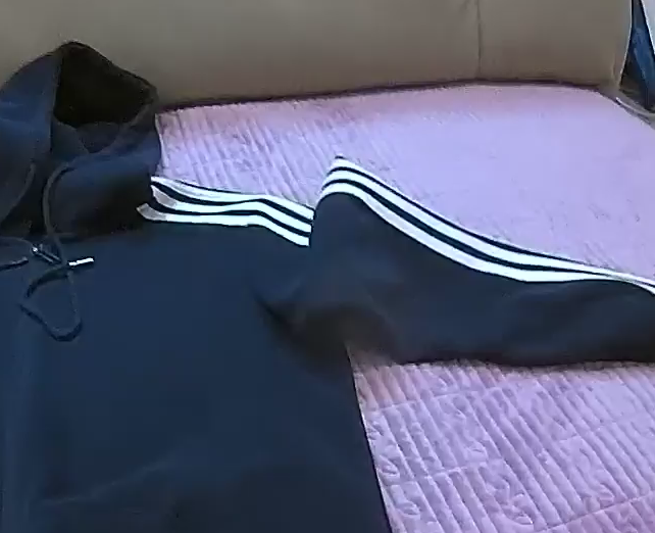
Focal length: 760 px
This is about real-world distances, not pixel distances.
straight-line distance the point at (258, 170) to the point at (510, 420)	40.7 centimeters
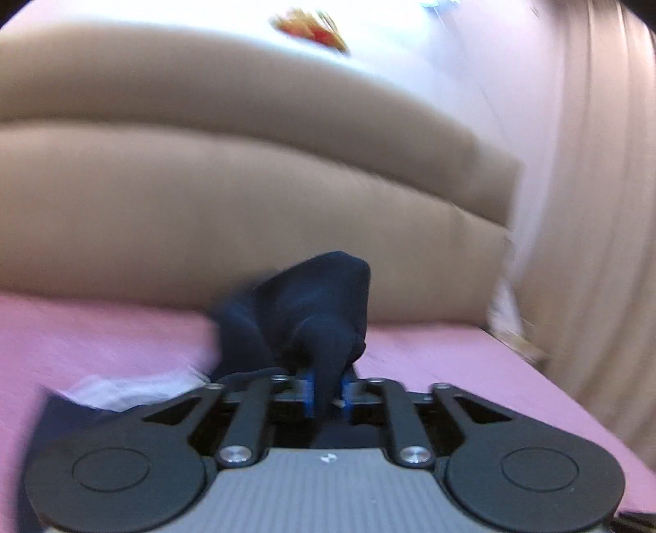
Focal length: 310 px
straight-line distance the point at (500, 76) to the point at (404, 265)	104.4 centimeters
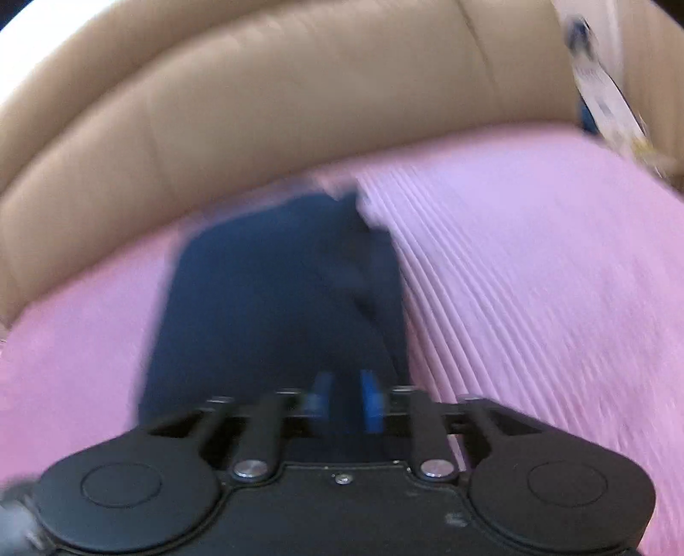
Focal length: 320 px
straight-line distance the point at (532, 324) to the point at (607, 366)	8.6 centimeters
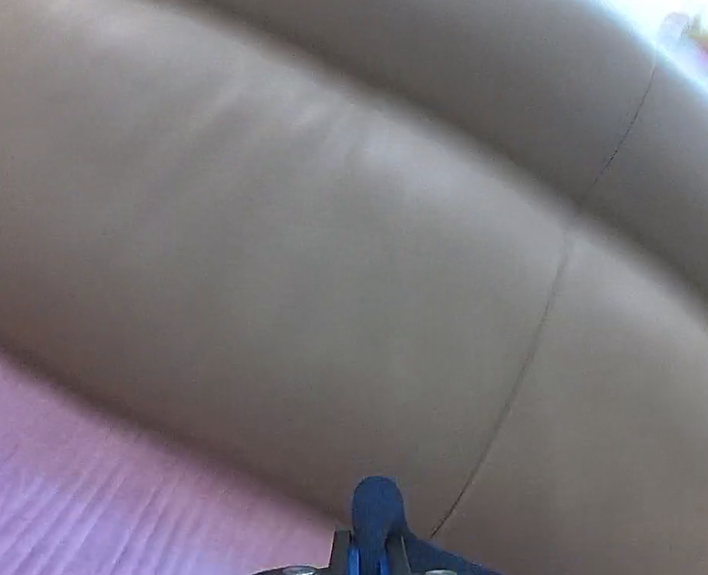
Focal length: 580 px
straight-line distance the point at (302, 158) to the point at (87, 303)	19.7 centimeters
